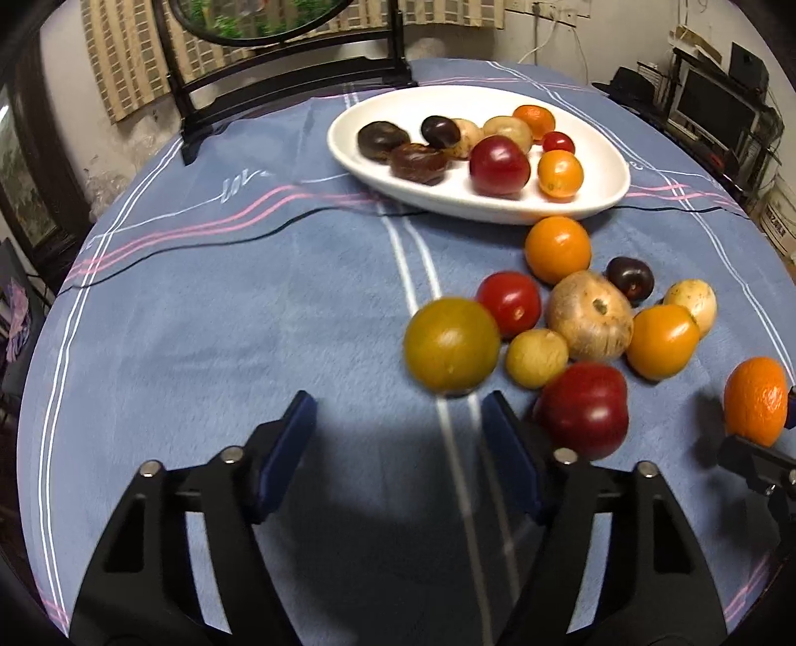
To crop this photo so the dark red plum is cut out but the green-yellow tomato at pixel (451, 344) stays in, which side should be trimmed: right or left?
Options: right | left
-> right
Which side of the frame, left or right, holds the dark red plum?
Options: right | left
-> right
